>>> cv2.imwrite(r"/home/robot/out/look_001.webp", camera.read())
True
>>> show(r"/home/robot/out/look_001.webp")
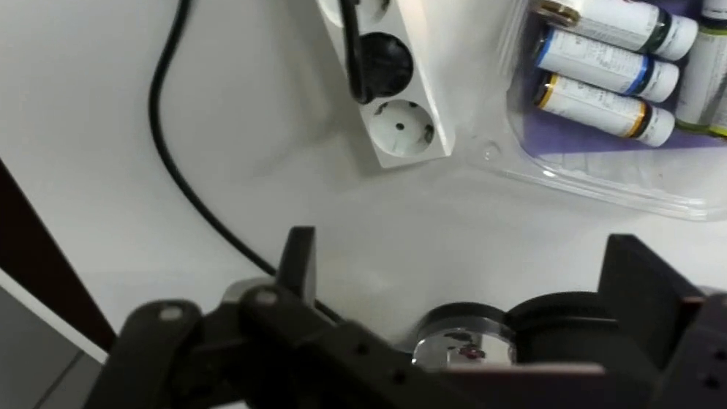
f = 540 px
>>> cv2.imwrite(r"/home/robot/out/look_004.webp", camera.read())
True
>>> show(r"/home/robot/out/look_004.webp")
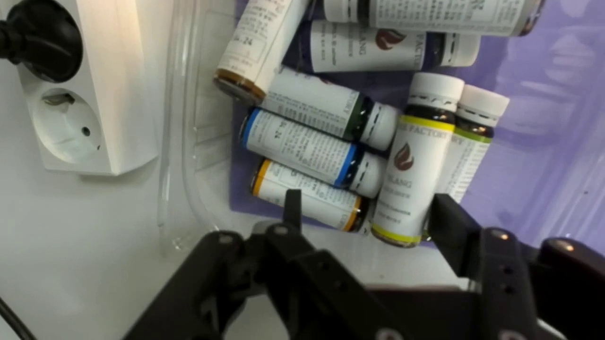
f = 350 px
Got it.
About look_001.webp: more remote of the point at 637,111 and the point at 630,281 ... the point at 637,111
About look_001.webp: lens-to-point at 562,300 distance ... 42 centimetres
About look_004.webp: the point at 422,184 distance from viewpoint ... 15 centimetres
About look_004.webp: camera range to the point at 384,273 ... 22 centimetres
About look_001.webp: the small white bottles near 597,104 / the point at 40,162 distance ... 45 centimetres
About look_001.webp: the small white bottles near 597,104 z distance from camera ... 30 centimetres
